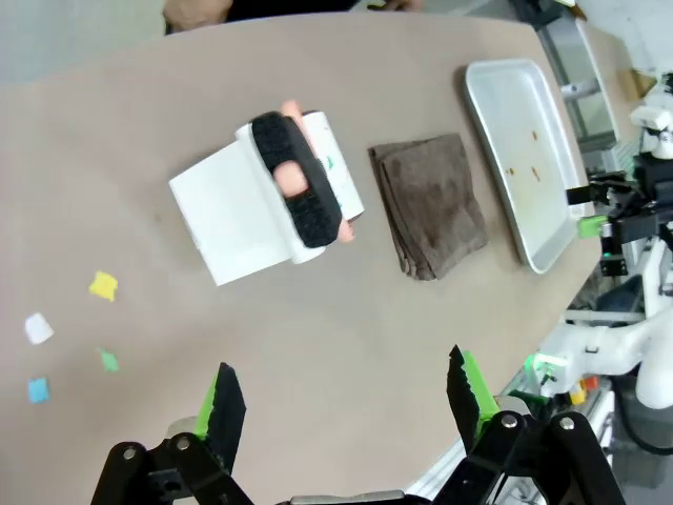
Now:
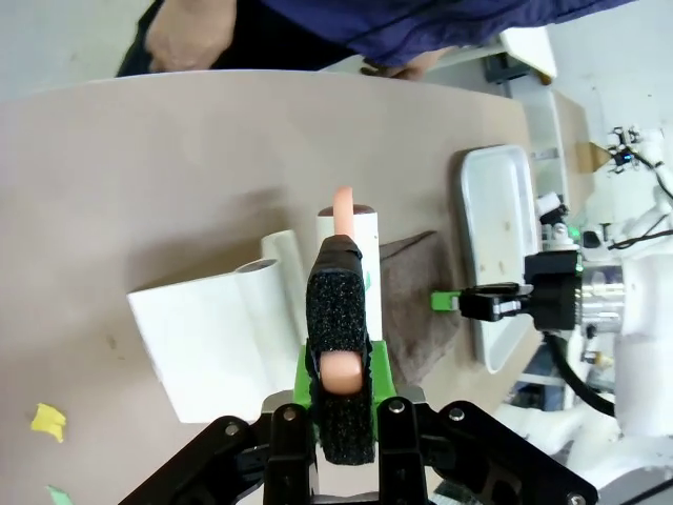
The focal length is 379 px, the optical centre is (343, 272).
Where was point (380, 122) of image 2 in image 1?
[372, 44]
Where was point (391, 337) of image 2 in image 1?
[409, 225]
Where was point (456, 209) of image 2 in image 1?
[469, 116]
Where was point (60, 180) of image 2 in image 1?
[112, 109]
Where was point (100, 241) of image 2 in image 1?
[145, 146]
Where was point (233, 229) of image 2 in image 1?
hidden
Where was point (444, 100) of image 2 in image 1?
[438, 23]
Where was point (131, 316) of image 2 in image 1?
[173, 197]
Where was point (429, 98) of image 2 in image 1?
[421, 23]
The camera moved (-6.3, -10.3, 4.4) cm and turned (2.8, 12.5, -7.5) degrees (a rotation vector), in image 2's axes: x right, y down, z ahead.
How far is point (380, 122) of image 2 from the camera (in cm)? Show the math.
Match in image 1: (372, 44)
Lens distortion: too large to triangulate
Depth ≈ 39.8 cm
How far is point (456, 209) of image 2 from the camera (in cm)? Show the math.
Match in image 1: (469, 116)
Lens distortion: too large to triangulate
Depth ≈ 52.7 cm
